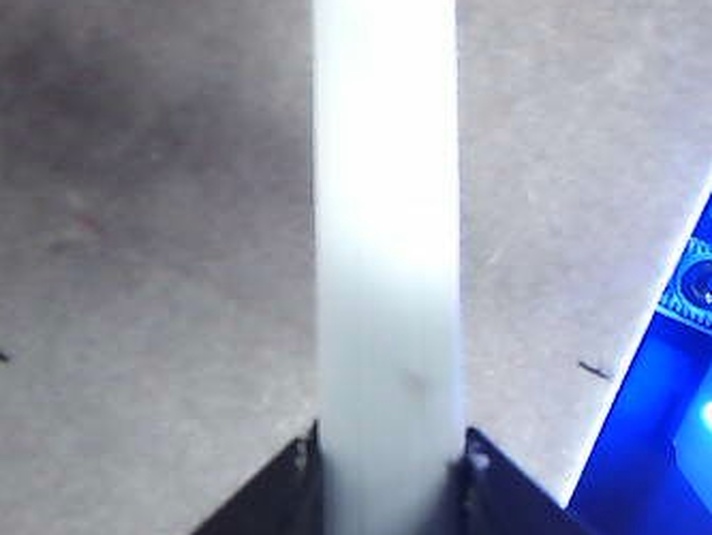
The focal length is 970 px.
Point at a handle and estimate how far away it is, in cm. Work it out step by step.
Location: (385, 180)
Edges: (316, 265), (457, 264)
Apparent span = √((457 - 316)² + (265 - 264)²) = 141 px
Real span ≈ 1.7 cm
Distance from the camera = focal length · real span / apparent span = 970 · 1.7 / 141 = 11.7 cm
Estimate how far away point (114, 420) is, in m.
0.260
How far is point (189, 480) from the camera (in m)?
0.259
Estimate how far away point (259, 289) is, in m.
0.258
